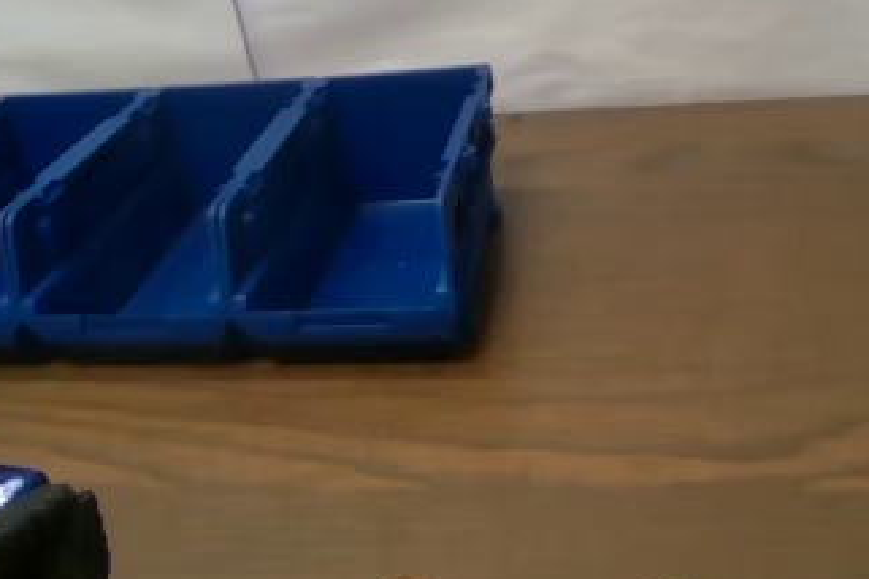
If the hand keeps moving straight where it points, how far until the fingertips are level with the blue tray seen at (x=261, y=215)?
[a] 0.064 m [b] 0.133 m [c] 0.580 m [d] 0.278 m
d

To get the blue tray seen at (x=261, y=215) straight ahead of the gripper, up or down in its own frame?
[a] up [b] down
b

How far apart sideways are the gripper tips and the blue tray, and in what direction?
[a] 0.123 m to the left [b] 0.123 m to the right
a

